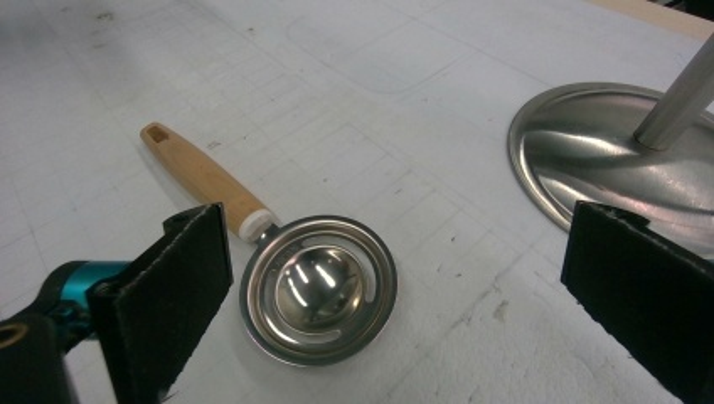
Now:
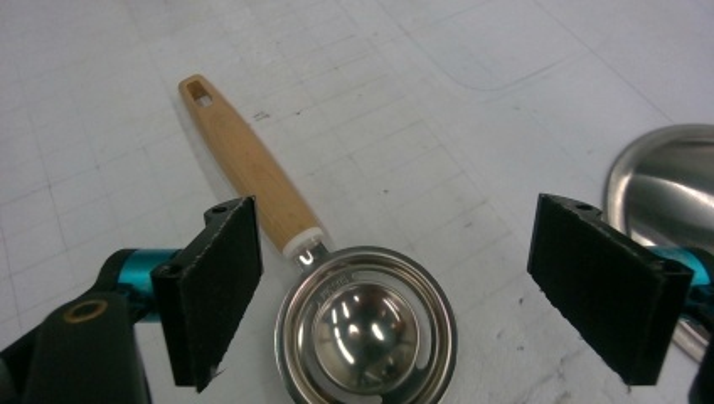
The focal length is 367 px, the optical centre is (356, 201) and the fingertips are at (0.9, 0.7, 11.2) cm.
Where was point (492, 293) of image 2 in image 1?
[427, 238]
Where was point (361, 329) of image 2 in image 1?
[313, 280]
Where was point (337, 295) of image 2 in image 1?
[290, 261]
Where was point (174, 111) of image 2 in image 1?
[139, 155]
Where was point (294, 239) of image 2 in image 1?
[246, 221]
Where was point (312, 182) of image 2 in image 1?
[262, 185]
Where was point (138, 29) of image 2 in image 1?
[104, 102]
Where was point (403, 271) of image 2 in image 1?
[344, 231]
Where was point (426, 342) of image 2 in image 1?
[371, 281]
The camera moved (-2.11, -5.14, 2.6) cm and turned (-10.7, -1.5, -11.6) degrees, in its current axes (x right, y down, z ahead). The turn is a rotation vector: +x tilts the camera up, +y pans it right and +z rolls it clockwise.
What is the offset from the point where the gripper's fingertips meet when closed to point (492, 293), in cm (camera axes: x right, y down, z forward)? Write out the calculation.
In image 1: (427, 238)
Lens distortion: small
Corrected for the turn = (427, 238) rotated by (10.7, 1.5, 11.6) degrees = (435, 184)
Disparity in y = 184 - 293 = -109 px
Pixels from centre = 184 - 201 = -17 px
Depth = (focal length * move down - pixels from centre * move ahead) / disparity = (367 * (-5.14) - (-17) * 2.6) / (-109) = (-1886.38 - (-44.2)) / (-109) = -1842.18 / (-109) = 16.9 cm
Right of the camera = (x - centre x) * depth / focal length = (492 - 356) * 16.9 / 367 = 6.3 cm
Down from the camera = (y - centre y) * depth / focal length = (293 - 201) * 16.9 / 367 = 4.2 cm
From the fingertips = (right, down, depth) - fingertips = (6.3, 4.2, 16.9) - (0.9, 0.7, 11.2) = (5.4, 3.5, 5.7) cm
Between the fingers? no
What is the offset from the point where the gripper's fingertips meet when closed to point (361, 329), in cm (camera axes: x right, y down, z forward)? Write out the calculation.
In image 1: (313, 280)
Lens distortion: small
Corrected for the turn = (313, 280) rotated by (10.7, 1.5, 11.6) degrees = (316, 202)
Disparity in y = 202 - 329 = -127 px
Pixels from centre = 202 - 201 = 1 px
Depth = (focal length * move down - pixels from centre * move ahead) / disparity = (367 * (-5.14) - 1 * 2.6) / (-127) = (-1886.38 - 2.6) / (-127) = -1888.98 / (-127) = 14.9 cm
Right of the camera = (x - centre x) * depth / focal length = (361 - 356) * 14.9 / 367 = 0.2 cm
Down from the camera = (y - centre y) * depth / focal length = (329 - 201) * 14.9 / 367 = 5.2 cm
From the fingertips = (right, down, depth) - fingertips = (0.2, 5.2, 14.9) - (0.9, 0.7, 11.2) = (-0.7, 4.5, 3.7) cm
Between the fingers? no
